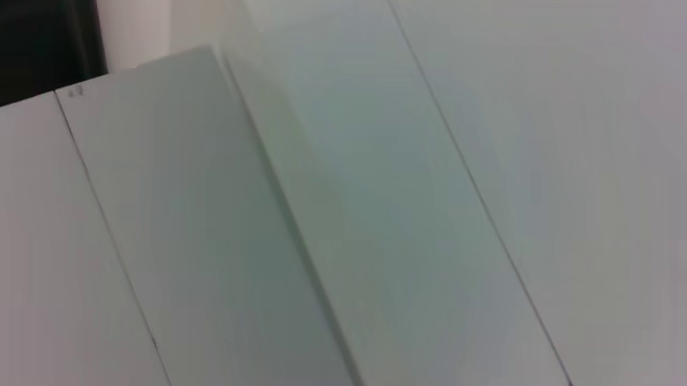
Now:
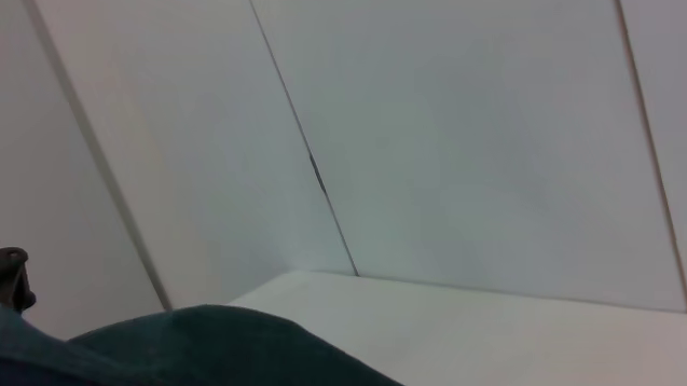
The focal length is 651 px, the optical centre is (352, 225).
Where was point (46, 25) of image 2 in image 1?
[305, 238]
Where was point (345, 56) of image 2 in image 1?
[609, 296]
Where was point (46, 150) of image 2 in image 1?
[303, 349]
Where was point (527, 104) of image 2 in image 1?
out of view
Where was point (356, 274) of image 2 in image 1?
out of view
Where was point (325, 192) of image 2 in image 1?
out of view
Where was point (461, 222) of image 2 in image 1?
out of view
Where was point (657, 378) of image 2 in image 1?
out of view
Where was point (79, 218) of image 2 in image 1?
out of view
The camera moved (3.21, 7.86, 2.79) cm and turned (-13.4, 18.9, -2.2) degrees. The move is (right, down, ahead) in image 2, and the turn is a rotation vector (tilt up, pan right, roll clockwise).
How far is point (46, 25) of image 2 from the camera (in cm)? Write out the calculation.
In image 1: (305, 238)
Lens distortion: small
Without the rotation = (305, 238) rotated by (13.4, -18.9, 2.2) degrees = (73, 70)
Parallax in y = 70 - 25 = 45 px
Pixels from centre = 70 - 225 = -155 px
Depth = (focal length · move down - pixels from centre · move ahead) / parallax = (651 · 7.86 - (-155) · 2.79) / 45 = (5116.86 - (-432.45)) / 45 = 5549.31 / 45 = 123.3 cm
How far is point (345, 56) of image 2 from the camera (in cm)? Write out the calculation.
In image 1: (609, 296)
Lens distortion: small
Without the rotation = (609, 296) rotated by (13.4, -18.9, 2.2) degrees = (382, 147)
Parallax in y = 147 - 56 = 91 px
Pixels from centre = 147 - 225 = -78 px
Depth = (focal length · move down - pixels from centre · move ahead) / parallax = (651 · 7.86 - (-78) · 2.79) / 91 = (5116.86 - (-217.62)) / 91 = 5334.48 / 91 = 58.6 cm
